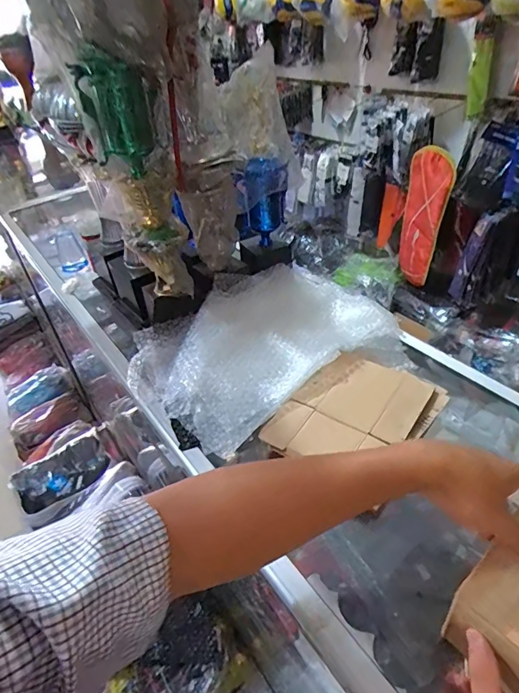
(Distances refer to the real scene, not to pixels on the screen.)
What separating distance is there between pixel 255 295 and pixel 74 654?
60.9 centimetres

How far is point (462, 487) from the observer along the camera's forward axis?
1.145 ft

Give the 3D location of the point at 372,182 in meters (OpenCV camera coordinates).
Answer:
(0.585, -0.847, 2.253)

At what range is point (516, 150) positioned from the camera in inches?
61.27

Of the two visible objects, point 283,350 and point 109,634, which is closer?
point 109,634

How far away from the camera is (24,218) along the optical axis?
2316mm

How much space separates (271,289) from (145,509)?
535mm

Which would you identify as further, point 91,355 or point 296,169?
point 296,169

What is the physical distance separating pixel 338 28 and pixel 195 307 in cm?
199.1

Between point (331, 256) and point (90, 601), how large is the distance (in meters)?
2.620

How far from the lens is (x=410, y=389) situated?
1.976ft

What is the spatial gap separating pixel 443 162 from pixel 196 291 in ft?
4.941

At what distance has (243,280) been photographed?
0.794 m

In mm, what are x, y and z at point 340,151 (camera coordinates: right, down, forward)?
(452, -1089, 2430)

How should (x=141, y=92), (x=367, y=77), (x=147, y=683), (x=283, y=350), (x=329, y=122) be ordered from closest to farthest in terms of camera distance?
1. (x=141, y=92)
2. (x=283, y=350)
3. (x=147, y=683)
4. (x=367, y=77)
5. (x=329, y=122)

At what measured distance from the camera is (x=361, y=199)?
234.0 cm

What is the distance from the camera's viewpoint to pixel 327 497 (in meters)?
0.347

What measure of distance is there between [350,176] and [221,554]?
2.375 m

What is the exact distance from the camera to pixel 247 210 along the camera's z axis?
0.787 m

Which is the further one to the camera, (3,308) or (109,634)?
(3,308)

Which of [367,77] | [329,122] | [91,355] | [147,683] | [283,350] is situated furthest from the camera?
[329,122]

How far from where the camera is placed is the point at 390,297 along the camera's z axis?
2258 mm

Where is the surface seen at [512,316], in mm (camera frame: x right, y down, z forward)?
(1170, -138, 2016)
